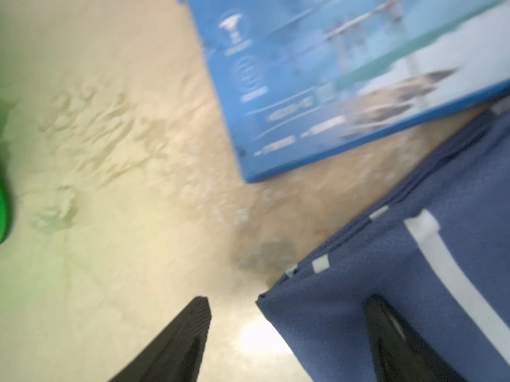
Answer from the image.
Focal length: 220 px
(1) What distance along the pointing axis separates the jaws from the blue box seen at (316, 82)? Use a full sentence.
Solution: The forward distance from the fingertips along the gripper's pointing direction to the blue box seen at (316, 82) is 1.1 inches.
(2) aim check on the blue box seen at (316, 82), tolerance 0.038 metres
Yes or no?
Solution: No.
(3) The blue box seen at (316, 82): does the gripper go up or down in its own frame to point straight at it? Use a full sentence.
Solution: To aim directly at the blue box seen at (316, 82), the end effector must shift, in its own frame, up.
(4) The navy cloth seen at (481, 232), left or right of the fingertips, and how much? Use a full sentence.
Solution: For the fingers to line up with the navy cloth seen at (481, 232), the hand should shift 3.0 inches to the right.
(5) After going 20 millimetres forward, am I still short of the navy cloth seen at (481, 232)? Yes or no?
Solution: No.
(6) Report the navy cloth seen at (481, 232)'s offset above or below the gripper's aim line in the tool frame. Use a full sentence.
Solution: In the tool frame, the vertical correction needed to align with the navy cloth seen at (481, 232) is 1.4 inches up.
